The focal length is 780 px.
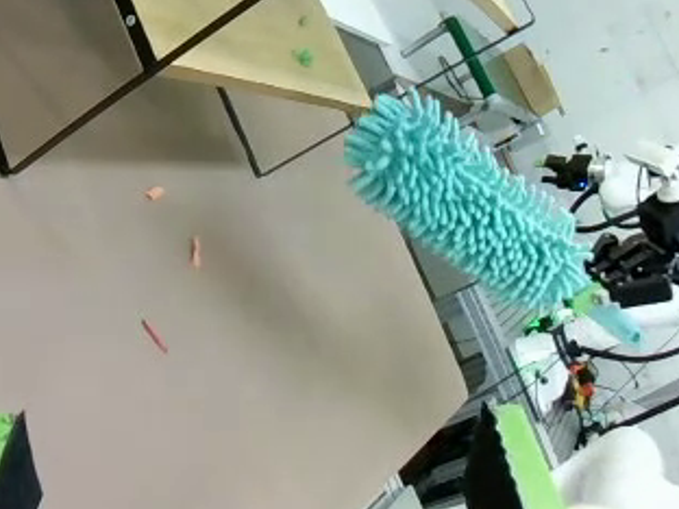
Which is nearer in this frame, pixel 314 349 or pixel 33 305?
pixel 33 305

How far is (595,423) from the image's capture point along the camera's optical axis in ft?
9.482

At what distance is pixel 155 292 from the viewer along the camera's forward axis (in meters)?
0.668

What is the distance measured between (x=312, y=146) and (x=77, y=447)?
66.3 centimetres

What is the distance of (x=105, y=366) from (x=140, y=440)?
0.063 meters

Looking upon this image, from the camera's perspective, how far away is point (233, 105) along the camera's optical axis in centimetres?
96.7

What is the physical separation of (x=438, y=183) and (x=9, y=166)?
13.52 inches

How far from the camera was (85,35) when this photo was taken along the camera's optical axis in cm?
74.8

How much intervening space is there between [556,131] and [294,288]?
357.1 cm

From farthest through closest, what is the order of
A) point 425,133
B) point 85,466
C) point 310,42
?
1. point 310,42
2. point 425,133
3. point 85,466

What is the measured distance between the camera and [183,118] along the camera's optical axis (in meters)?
0.847

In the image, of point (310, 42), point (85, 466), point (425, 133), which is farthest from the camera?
point (310, 42)

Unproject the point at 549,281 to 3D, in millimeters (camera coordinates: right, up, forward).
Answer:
(192, -25, 700)

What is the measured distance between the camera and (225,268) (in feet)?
2.578

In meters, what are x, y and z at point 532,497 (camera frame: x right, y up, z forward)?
(0.030, -0.036, 0.113)

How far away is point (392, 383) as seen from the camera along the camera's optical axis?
40.18 inches

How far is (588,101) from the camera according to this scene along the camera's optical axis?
13.418 feet

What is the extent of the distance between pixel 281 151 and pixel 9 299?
56.4 cm

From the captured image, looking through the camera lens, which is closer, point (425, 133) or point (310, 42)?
point (425, 133)

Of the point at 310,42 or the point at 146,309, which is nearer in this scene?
the point at 146,309

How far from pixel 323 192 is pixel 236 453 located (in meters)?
0.501

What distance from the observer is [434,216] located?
655 millimetres

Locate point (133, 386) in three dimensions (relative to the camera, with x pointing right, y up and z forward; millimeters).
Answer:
(-158, -104, 591)
